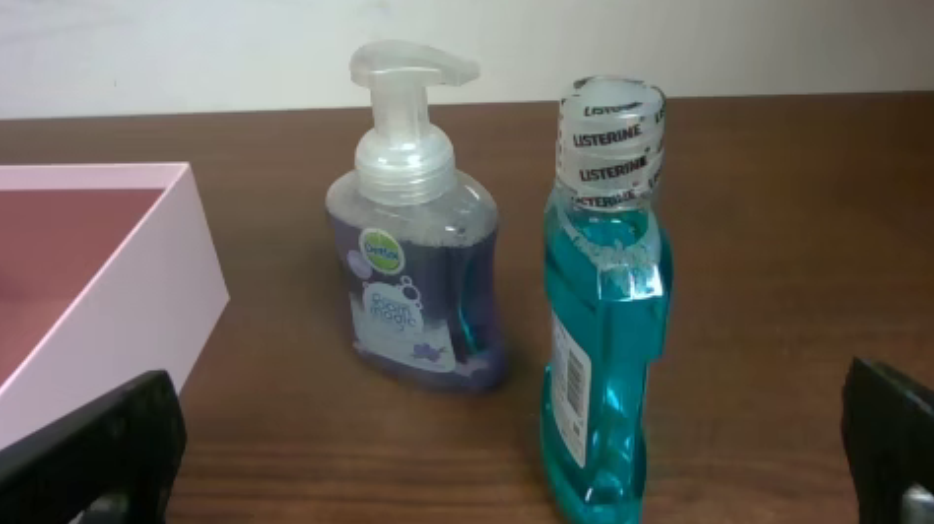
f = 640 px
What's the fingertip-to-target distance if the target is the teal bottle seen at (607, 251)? 10.3 centimeters.
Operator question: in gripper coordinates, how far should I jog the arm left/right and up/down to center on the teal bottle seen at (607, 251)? 3.6 centimeters right, then 2.9 centimeters down.
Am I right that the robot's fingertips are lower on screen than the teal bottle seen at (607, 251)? Yes.
